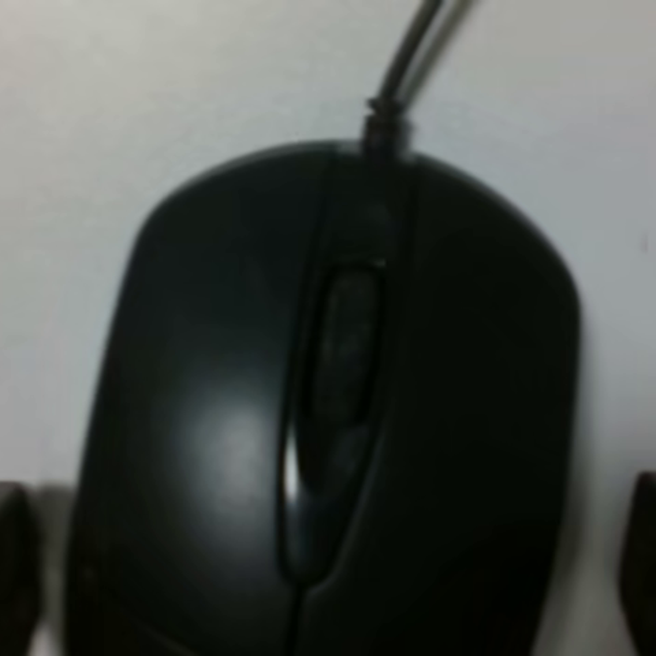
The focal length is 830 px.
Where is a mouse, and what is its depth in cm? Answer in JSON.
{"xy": [330, 440], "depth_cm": 9.4}
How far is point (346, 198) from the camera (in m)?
0.10
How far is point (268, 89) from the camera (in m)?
0.12
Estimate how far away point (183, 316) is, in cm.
9.6
